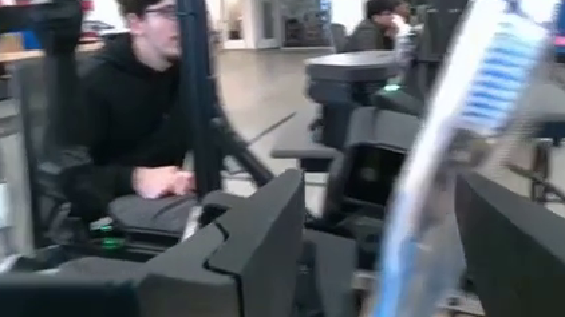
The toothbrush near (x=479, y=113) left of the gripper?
no
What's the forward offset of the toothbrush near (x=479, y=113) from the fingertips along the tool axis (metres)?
Around 0.013 metres forward.
